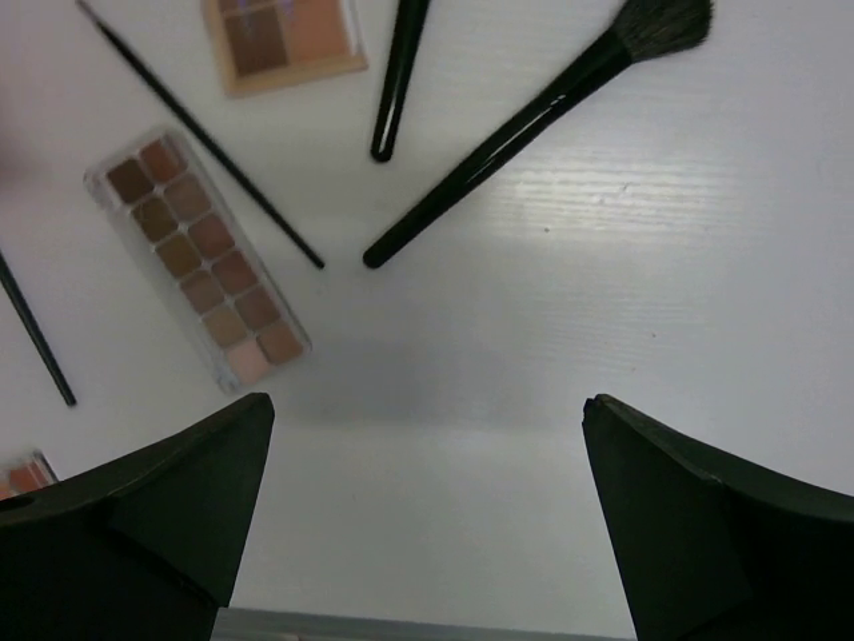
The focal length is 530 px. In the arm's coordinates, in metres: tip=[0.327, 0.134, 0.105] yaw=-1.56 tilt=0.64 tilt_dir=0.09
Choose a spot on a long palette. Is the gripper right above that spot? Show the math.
Long palette: pixel (207, 254)
Where the gripper would land: (443, 316)
Error right in the picture: about -0.119 m
Error up in the picture: about 0.032 m
Picture right, in the arm's axes = (cos(yaw), sin(yaw)) = (cos(-1.56), sin(-1.56)) = (0.011, -1.000)
Picture up, in the arm's axes = (-sin(yaw), cos(yaw)) = (1.000, 0.011)
Move = error right * picture right + error up * picture up = -0.119 * (0.011, -1.000) + 0.032 * (1.000, 0.011) = (0.031, 0.119) m
Target = tip + move = (0.327, 0.134) + (0.031, 0.119) = (0.358, 0.253) m
Length of the move = sqrt(0.031^2 + 0.119^2) = 0.123 m
Lined up (within 0.02 m)? 0.123 >= 0.02, so no
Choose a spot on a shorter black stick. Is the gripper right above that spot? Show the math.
Shorter black stick: pixel (398, 74)
Where the gripper would land: (443, 316)
Error right in the picture: about -0.020 m
Error up in the picture: about 0.113 m
Picture right, in the arm's axes = (cos(yaw), sin(yaw)) = (cos(-1.56), sin(-1.56)) = (0.011, -1.000)
Picture up, in the arm's axes = (-sin(yaw), cos(yaw)) = (1.000, 0.011)
Move = error right * picture right + error up * picture up = -0.020 * (0.011, -1.000) + 0.113 * (1.000, 0.011) = (0.113, 0.021) m
Target = tip + move = (0.327, 0.134) + (0.113, 0.021) = (0.440, 0.155) m
Length of the move = sqrt(0.113^2 + 0.021^2) = 0.115 m
Lined up (within 0.02 m)? 0.115 >= 0.02, so no
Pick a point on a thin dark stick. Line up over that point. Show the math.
Thin dark stick: pixel (200, 134)
Where the gripper would land: (443, 316)
Error right in the picture: about -0.116 m
Error up in the picture: about 0.090 m
Picture right, in the arm's axes = (cos(yaw), sin(yaw)) = (cos(-1.56), sin(-1.56)) = (0.011, -1.000)
Picture up, in the arm's axes = (-sin(yaw), cos(yaw)) = (1.000, 0.011)
Move = error right * picture right + error up * picture up = -0.116 * (0.011, -1.000) + 0.090 * (1.000, 0.011) = (0.089, 0.117) m
Target = tip + move = (0.327, 0.134) + (0.089, 0.117) = (0.416, 0.251) m
Length of the move = sqrt(0.089^2 + 0.117^2) = 0.147 m
Lined up already (within 0.02 m)? 0.147 >= 0.02, so no
